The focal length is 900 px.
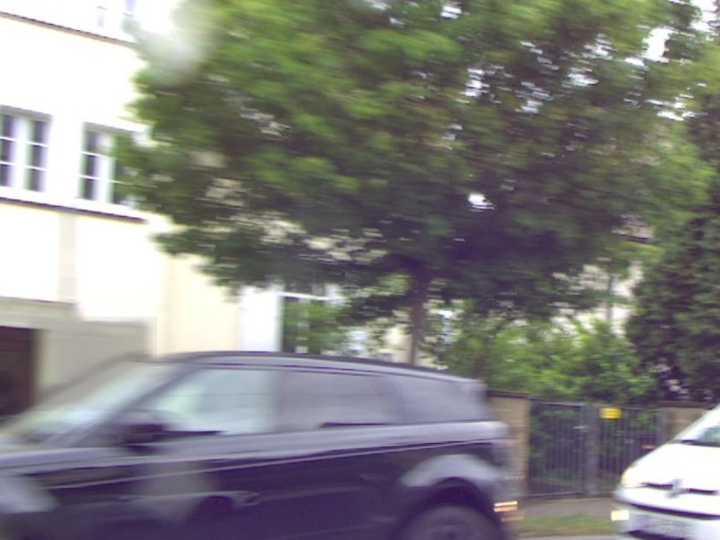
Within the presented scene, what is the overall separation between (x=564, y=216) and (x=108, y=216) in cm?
713

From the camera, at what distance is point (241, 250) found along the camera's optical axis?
8565 mm

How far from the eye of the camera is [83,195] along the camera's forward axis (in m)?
14.5

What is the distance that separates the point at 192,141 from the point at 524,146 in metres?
2.91

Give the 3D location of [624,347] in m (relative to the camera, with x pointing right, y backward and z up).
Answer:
(5.26, -17.52, -1.47)

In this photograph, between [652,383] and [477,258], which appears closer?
[477,258]

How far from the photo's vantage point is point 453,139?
7.65 meters

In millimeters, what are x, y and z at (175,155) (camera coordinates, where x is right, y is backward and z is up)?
(-1696, -8678, 1009)

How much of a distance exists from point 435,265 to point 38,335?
6.32 meters

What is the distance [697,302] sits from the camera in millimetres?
15377

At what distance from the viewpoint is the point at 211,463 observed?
16.4 feet

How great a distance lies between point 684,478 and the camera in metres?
6.50

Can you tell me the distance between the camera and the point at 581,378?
1710 centimetres

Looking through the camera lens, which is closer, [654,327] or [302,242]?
[302,242]

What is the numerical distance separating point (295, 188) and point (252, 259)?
827mm

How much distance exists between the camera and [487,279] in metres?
9.16

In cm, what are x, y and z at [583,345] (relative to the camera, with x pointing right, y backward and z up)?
(426, -1684, -138)

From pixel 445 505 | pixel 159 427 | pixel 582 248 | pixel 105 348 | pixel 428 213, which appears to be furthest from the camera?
pixel 105 348

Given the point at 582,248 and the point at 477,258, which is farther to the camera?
the point at 477,258

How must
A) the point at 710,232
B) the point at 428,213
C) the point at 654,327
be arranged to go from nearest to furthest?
the point at 428,213
the point at 710,232
the point at 654,327

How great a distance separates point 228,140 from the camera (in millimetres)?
7919

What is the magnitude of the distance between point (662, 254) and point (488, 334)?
396cm

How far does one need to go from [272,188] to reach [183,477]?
13.3ft
